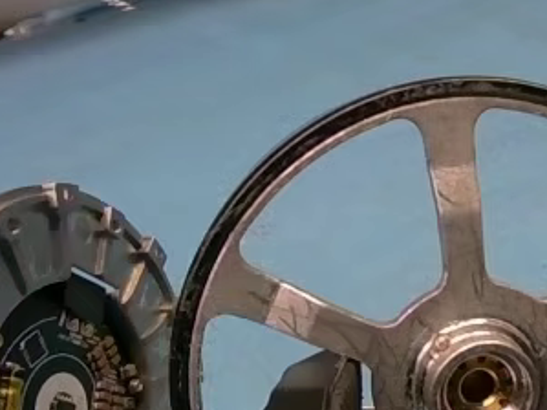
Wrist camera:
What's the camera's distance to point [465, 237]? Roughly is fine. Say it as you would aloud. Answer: Ten centimetres.
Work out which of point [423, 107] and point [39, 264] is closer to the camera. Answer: Point [423, 107].
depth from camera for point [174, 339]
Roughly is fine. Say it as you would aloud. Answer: Ten centimetres.
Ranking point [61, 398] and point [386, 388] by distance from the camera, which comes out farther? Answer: Point [61, 398].
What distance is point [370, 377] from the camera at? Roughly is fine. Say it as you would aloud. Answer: Ten centimetres.
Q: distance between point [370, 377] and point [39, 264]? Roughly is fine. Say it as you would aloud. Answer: Eight centimetres.
